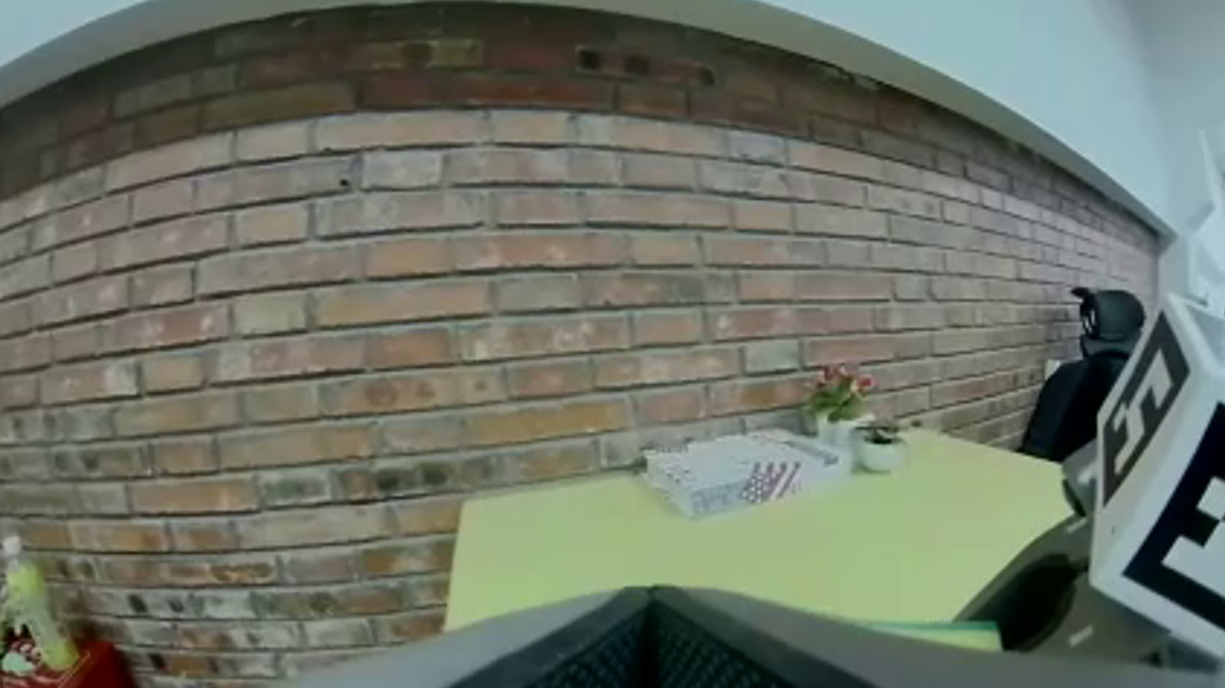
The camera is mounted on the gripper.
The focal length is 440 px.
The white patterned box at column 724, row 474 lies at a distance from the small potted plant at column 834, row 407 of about 9 inches.
